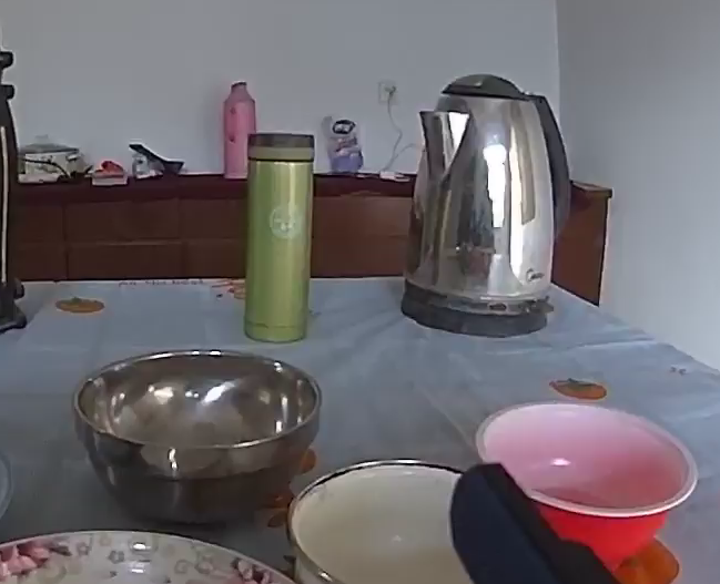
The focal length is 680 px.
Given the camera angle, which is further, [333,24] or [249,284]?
[333,24]

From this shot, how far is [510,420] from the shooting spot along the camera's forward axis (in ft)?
1.16

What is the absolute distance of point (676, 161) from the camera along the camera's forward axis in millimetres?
2133

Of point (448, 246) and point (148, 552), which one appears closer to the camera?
point (148, 552)

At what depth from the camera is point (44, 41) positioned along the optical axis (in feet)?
7.63

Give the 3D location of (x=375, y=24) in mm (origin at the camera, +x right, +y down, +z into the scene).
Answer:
(105, -1062, 2604)

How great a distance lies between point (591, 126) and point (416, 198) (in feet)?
7.22

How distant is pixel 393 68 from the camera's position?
266.0 cm

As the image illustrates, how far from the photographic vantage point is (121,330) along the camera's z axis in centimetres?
61.3

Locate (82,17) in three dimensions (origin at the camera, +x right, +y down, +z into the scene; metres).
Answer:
(-1.033, -1.089, 2.339)

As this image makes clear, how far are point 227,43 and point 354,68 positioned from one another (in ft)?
1.68

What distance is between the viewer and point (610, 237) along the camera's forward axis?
8.424 ft

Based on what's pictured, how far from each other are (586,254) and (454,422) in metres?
2.29

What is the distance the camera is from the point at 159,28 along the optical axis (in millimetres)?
2419

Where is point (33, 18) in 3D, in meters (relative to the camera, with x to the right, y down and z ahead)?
(-1.228, -1.096, 2.291)

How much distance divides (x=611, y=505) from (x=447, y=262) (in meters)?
0.37

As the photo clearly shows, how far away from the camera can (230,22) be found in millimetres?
2475

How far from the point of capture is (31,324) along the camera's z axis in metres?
0.61

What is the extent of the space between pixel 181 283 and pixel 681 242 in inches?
75.10

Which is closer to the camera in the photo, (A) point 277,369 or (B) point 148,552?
(B) point 148,552

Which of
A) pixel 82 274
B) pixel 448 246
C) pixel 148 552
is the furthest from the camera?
pixel 82 274

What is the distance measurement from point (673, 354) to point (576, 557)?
2.017 feet

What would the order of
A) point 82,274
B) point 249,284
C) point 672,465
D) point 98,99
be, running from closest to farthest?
point 672,465, point 249,284, point 82,274, point 98,99
